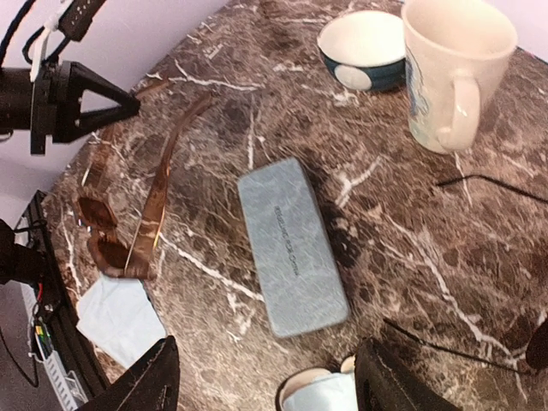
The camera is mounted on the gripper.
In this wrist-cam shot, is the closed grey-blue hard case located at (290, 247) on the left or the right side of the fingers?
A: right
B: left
A
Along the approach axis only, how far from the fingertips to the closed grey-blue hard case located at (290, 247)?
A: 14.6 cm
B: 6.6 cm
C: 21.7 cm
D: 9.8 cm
A
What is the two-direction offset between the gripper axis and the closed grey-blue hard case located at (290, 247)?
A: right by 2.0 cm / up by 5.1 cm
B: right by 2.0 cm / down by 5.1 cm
B
